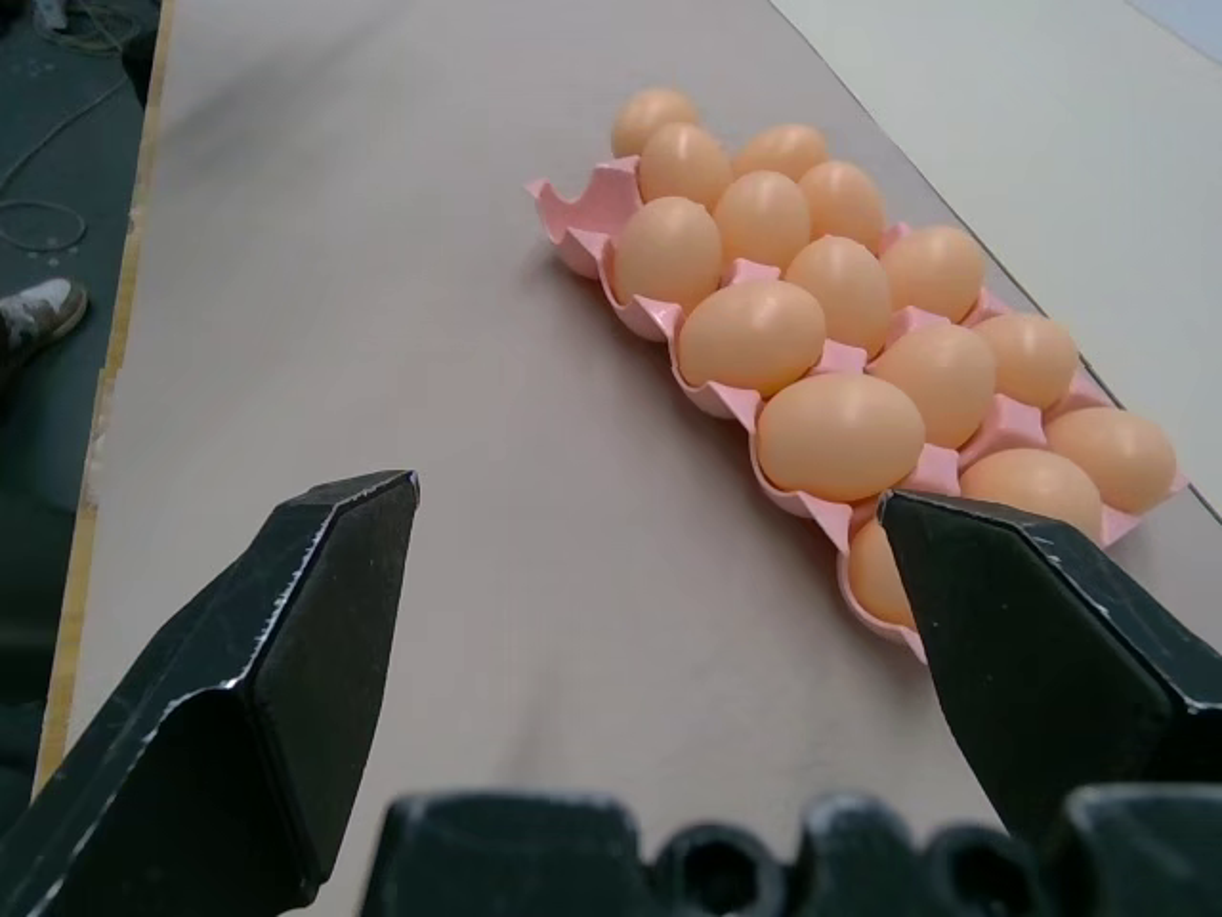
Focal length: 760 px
**Question:** Could a parallel gripper set to 10 cm close around the egg at pixel (837,434)? (Y/N)
**Answer:** Y.

**Question:** What depth would a depth sensor at the camera report for the egg at pixel (837,434)? Tell me briefly.
**Answer:** It's about 21.7 cm away.

